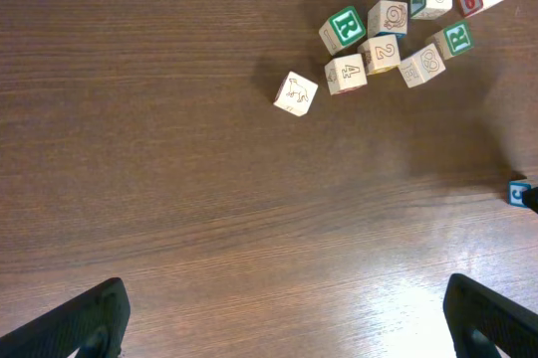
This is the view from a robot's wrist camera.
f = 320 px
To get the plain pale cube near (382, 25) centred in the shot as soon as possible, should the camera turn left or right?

right

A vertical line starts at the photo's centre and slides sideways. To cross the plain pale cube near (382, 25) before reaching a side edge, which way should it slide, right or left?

right

